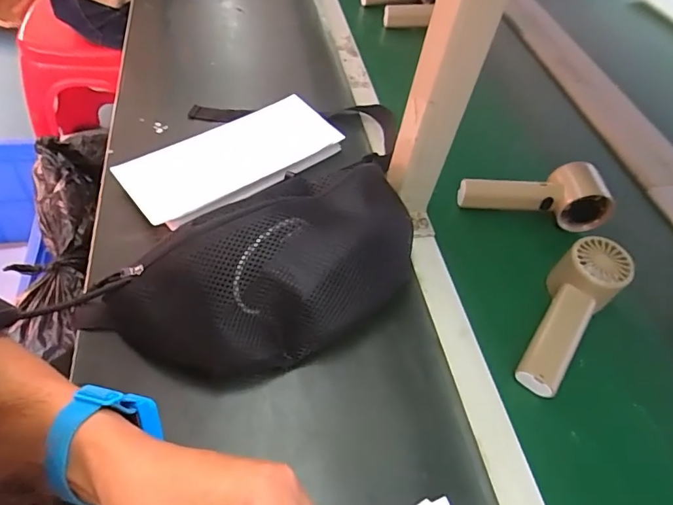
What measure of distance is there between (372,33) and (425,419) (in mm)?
633

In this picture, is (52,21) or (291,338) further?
(52,21)

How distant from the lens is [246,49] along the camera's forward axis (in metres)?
0.74

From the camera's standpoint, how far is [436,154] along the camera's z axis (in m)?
0.44

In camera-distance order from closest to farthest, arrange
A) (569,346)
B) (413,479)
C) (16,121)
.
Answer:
(413,479) < (569,346) < (16,121)

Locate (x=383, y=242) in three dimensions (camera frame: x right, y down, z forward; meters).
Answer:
(0.042, -0.009, 0.421)

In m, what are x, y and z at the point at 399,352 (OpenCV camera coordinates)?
(0.054, 0.086, 0.406)

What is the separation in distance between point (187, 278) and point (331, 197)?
0.451 ft

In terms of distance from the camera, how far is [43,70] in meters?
1.11

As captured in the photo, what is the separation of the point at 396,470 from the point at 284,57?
0.60 meters

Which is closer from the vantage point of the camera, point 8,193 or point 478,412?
point 478,412

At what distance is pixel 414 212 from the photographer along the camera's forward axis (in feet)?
1.66

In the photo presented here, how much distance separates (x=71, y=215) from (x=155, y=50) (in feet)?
0.90

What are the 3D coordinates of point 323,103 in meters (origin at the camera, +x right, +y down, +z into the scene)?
(-0.017, -0.196, 0.625)

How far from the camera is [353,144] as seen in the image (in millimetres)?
570

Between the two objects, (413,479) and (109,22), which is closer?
(413,479)

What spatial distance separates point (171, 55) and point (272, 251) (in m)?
0.49

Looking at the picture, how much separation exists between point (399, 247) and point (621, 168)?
0.40 m

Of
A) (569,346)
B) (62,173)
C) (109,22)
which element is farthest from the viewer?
(109,22)

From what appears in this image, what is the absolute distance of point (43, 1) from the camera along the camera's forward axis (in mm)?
1721

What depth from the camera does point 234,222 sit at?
37.5 centimetres

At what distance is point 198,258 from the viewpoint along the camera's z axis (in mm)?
367

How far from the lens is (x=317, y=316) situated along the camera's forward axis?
1.269 feet
